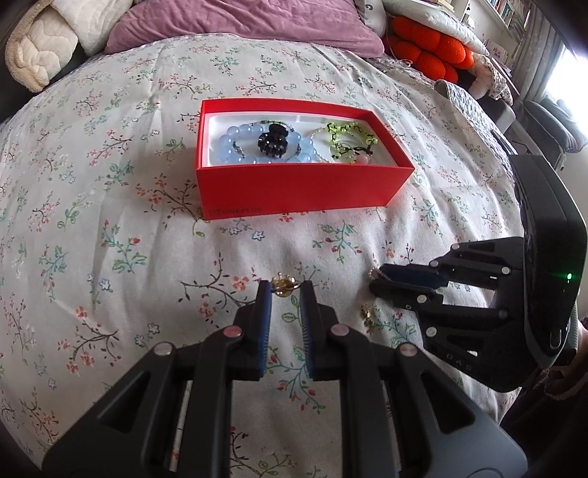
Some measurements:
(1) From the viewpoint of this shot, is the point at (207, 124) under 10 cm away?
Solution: no
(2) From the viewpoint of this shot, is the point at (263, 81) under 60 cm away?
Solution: yes
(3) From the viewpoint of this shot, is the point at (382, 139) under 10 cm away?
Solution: no
